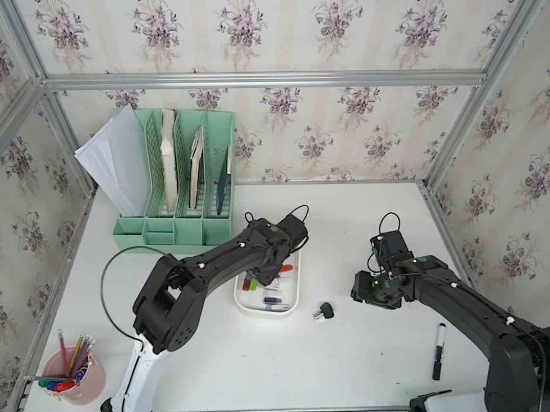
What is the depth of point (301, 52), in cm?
94.8
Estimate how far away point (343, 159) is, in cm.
122.5
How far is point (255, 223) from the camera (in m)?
0.695
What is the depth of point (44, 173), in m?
1.012
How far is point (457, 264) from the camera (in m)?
1.059
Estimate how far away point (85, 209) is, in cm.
122.0
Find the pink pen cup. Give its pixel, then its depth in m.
(72, 374), 0.776 m
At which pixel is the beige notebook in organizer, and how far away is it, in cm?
(199, 141), 104.1 cm
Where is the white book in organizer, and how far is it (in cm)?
(167, 147), 94.5 cm
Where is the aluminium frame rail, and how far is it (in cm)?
(398, 78), 98.0 cm
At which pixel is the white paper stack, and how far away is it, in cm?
(116, 158), 96.5 cm
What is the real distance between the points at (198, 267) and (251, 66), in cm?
64.6
